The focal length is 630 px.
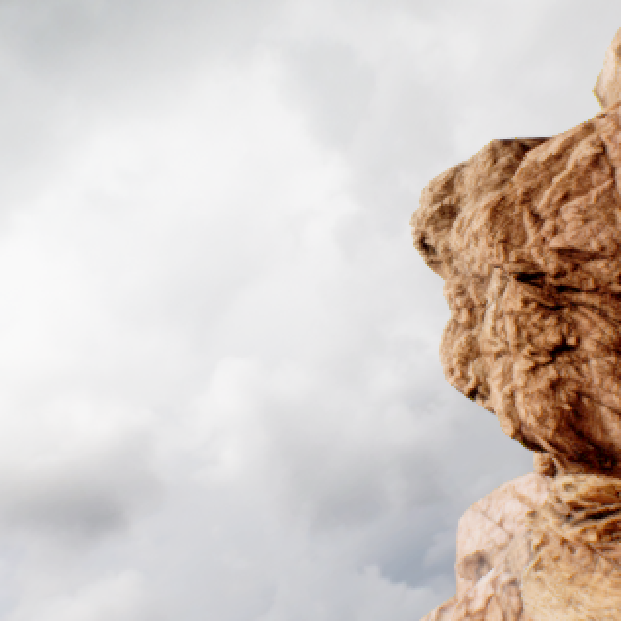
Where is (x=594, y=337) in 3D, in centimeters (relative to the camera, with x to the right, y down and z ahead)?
(993, 81, 2206)

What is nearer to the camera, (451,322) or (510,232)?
(510,232)

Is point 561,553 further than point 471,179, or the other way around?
point 561,553

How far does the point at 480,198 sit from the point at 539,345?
1410 centimetres

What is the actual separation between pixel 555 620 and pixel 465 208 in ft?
191

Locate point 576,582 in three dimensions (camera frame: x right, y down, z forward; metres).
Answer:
(29.23, 28.94, 71.41)

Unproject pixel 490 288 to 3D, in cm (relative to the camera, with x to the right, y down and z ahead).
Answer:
(811, -110, 2782)

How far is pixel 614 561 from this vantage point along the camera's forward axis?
65343 millimetres

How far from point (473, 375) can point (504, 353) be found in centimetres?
292

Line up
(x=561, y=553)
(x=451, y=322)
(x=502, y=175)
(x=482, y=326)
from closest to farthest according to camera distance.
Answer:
(x=482, y=326) → (x=451, y=322) → (x=502, y=175) → (x=561, y=553)

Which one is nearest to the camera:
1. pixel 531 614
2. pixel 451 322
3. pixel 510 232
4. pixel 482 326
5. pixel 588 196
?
pixel 588 196

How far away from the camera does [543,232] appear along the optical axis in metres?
22.7

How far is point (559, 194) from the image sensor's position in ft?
74.2

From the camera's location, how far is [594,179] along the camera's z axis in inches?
865

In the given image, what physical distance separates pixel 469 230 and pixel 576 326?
926 centimetres

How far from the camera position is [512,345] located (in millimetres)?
24716

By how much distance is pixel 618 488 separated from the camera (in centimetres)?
6015

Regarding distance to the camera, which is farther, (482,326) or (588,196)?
(482,326)

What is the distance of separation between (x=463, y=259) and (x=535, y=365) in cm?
879

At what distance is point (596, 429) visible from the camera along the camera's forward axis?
75.0ft

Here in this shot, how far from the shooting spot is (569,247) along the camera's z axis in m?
21.8

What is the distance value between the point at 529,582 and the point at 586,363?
6500cm

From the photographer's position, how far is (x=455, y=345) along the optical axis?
29.9 meters
